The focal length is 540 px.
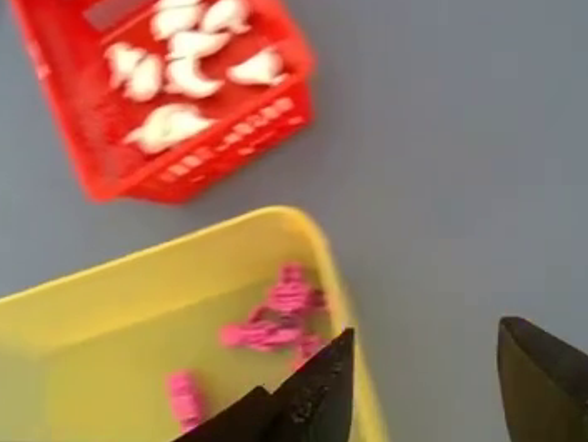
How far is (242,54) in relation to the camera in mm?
306

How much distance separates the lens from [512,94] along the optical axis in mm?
256

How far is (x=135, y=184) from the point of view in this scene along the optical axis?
0.241m

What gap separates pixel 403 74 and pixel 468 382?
0.513ft

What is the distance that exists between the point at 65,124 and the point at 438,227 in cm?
17.7

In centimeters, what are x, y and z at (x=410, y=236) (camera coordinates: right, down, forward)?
(5.6, 0.7, 25.2)

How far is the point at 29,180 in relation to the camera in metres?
0.330

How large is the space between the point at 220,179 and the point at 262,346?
0.091 m

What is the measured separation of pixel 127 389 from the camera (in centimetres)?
27.1

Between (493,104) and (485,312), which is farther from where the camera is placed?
(493,104)

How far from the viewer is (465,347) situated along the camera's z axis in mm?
229

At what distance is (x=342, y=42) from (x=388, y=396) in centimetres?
18.4

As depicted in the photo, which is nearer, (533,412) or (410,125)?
(533,412)

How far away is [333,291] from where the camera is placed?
0.192m

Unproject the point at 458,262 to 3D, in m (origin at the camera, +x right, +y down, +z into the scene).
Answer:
(0.076, 0.019, 0.241)

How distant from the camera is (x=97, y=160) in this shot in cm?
26.0

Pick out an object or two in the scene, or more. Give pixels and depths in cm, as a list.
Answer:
- yellow bin [127,364]: 27.5 cm
- red bin [160,69]: 31.7 cm

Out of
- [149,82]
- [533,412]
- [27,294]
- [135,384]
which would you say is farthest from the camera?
[149,82]
